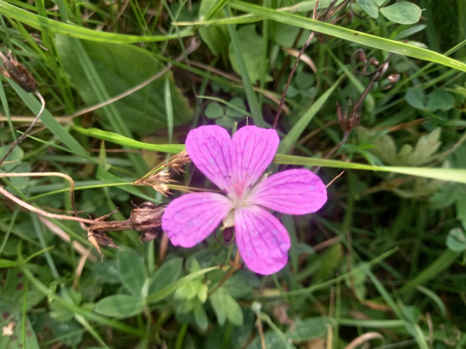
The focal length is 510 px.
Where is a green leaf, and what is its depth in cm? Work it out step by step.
Pixel: (123, 79)
Opposite edges: (56, 40), (186, 123)
Size in the image = sqrt((186 - 56)**2 + (123 - 40)**2) = 154 px
True size ~ 3.6 cm
Depth = focal length * true size / size in the image = 510 * 3.6 / 154 = 11.9 cm
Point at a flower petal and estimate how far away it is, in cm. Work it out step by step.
Pixel: (290, 192)
Opposite edges: (249, 193), (326, 191)
Size in the image = sqrt((326 - 249)**2 + (193 - 191)**2) = 77 px
True size ~ 1.4 cm
Depth = focal length * true size / size in the image = 510 * 1.4 / 77 = 9.3 cm
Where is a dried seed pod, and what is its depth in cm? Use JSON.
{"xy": [147, 216], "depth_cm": 9.9}
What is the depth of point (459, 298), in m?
0.14
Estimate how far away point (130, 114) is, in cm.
12.7
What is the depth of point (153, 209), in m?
0.10
